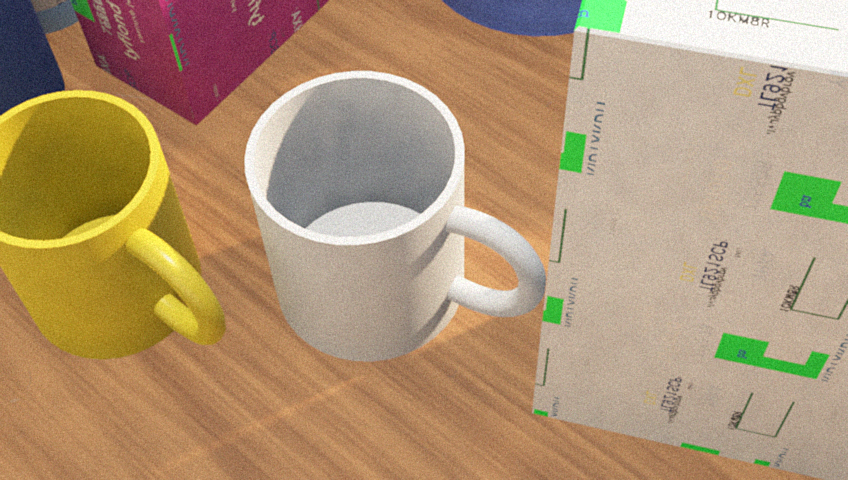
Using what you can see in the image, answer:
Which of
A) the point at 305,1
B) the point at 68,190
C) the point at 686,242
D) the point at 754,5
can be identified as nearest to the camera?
the point at 754,5

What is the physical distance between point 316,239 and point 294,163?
0.070m

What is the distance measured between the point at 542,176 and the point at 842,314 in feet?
0.617

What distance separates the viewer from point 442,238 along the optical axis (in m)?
0.408

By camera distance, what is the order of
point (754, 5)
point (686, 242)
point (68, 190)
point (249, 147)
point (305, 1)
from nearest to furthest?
point (754, 5) → point (686, 242) → point (249, 147) → point (68, 190) → point (305, 1)

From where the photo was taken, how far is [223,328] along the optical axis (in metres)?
0.417

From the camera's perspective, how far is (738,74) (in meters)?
0.266

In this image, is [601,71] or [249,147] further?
[249,147]

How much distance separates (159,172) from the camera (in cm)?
41.1

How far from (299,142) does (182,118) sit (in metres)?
0.105

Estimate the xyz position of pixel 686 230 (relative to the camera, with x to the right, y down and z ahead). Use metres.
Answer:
(0.072, -0.003, 0.319)

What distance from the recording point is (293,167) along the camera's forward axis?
0.449m

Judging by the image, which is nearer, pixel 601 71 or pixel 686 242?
pixel 601 71

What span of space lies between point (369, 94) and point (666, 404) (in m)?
0.156

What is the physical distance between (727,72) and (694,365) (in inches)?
5.43

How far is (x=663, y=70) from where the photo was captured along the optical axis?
27.1cm

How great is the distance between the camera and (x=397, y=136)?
45.0cm

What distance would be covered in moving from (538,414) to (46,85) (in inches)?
10.25

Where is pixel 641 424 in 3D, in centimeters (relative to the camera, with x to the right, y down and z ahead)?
(7.9, 6.7, 42.1)

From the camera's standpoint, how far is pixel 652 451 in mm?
428

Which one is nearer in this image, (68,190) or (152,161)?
(152,161)

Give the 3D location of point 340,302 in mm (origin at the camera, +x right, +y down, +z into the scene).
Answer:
(-30, 23, 417)

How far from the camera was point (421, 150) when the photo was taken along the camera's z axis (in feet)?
1.471
